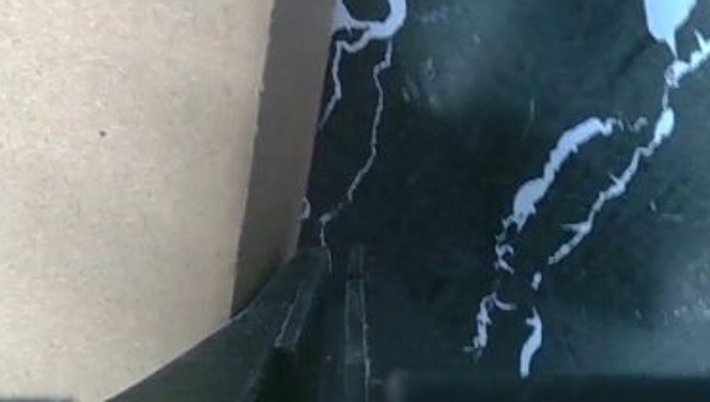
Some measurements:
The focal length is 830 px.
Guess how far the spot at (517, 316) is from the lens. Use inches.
6.4 inches

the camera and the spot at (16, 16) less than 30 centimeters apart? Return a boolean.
True

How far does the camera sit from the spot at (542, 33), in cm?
14.3 centimeters

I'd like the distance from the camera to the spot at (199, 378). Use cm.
8.7 centimeters

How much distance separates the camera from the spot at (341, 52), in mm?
156 millimeters

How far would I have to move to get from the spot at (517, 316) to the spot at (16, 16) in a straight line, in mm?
122 millimeters

